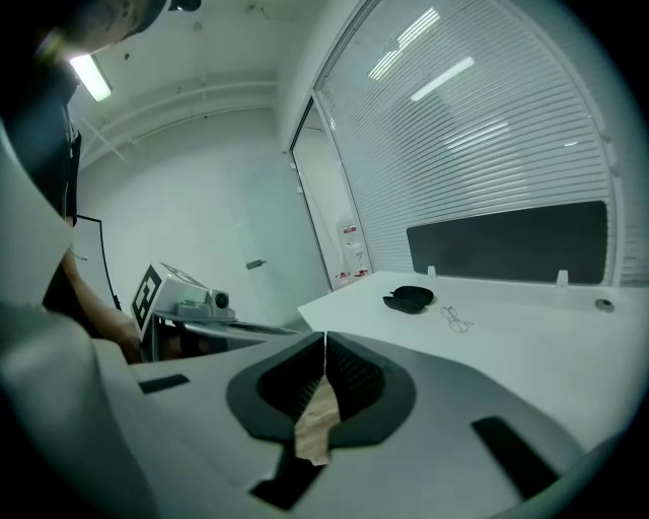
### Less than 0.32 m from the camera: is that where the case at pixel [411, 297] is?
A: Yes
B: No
B: No

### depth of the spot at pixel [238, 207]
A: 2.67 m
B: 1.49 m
B: 1.49 m

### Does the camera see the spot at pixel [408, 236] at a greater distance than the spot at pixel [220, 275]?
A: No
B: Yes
A: No

